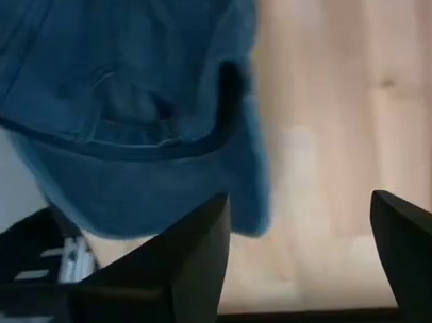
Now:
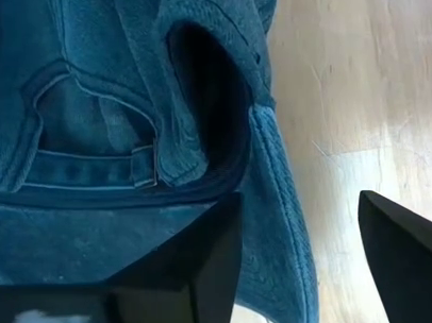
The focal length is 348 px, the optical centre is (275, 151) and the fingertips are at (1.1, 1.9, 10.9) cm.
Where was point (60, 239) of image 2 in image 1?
[106, 179]
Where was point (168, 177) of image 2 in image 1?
[185, 139]
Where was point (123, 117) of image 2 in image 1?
[152, 102]
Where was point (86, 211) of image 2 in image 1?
[124, 161]
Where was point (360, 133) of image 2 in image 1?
[293, 115]
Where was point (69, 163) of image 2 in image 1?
[116, 129]
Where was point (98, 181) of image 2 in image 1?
[134, 141]
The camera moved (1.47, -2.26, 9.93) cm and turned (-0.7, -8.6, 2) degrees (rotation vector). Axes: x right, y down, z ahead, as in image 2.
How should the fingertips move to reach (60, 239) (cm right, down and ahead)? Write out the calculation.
In image 1: (106, 179)
Lens distortion: small
With the camera's turn undone = (106, 179) rotated by (0.7, 8.6, -2) degrees = (168, 178)
Shift in x = 168 - 60 = 108 px
Pixels from centre = 168 - 275 = -107 px
Depth = (focal length × move right - pixels from centre × move ahead) / shift = (348 × 1.47 - (-107) × 9.93) / 108 = (511.56 - (-1062.51)) / 108 = 1574.07 / 108 = 14.6 cm
Right of the camera = (x - centre x) × depth / focal length = (60 - 275) × 14.6 / 348 = -9.0 cm
Down from the camera = (y - centre y) × depth / focal length = (239 - 151) × 14.6 / 348 = 3.7 cm
From the fingertips = (right, down, depth) - fingertips = (-9.0, 3.7, 14.6) - (1.1, 1.9, 10.9) = (-10.1, 1.8, 3.7) cm
Between the fingers? no
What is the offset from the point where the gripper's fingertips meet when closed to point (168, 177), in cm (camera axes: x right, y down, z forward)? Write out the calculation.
In image 1: (185, 139)
Lens distortion: small
With the camera's turn undone = (185, 139) rotated by (0.7, 8.6, -2) degrees = (239, 137)
Shift in x = 239 - 168 = 71 px
Pixels from centre = 239 - 275 = -36 px
Depth = (focal length × move right - pixels from centre × move ahead) / shift = (348 × 1.47 - (-36) × 9.93) / 71 = (511.56 - (-357.48)) / 71 = 869.04 / 71 = 12.2 cm
Right of the camera = (x - centre x) × depth / focal length = (168 - 275) × 12.2 / 348 = -3.8 cm
Down from the camera = (y - centre y) × depth / focal length = (177 - 151) × 12.2 / 348 = 0.9 cm
From the fingertips = (right, down, depth) - fingertips = (-3.8, 0.9, 12.2) - (1.1, 1.9, 10.9) = (-4.9, -1.0, 1.3) cm
Between the fingers? no
